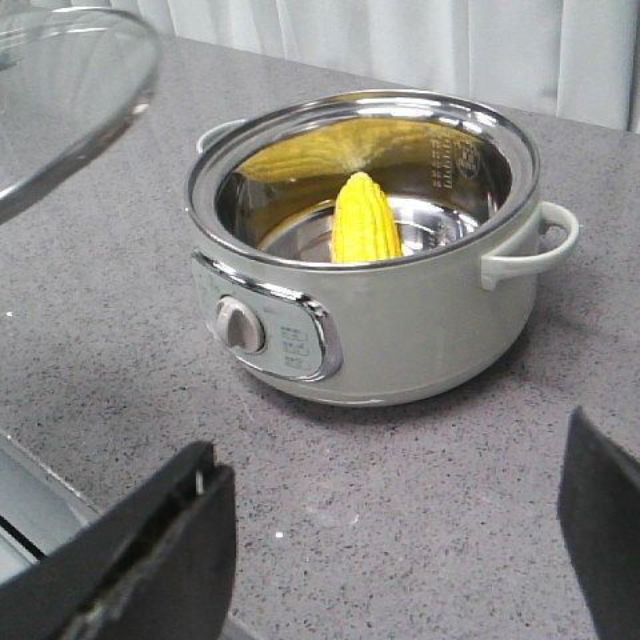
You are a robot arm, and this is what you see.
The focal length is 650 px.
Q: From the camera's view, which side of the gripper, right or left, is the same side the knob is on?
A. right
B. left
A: B. left
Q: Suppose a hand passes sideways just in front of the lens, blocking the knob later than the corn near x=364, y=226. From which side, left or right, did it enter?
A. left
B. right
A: B. right
